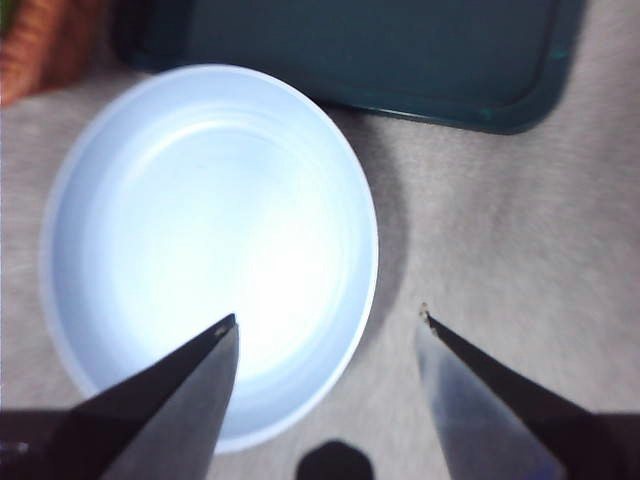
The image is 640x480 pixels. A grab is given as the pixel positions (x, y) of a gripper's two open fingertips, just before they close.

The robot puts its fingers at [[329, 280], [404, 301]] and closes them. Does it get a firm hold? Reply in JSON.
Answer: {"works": true}

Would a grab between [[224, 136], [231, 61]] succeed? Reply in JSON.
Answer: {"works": true}

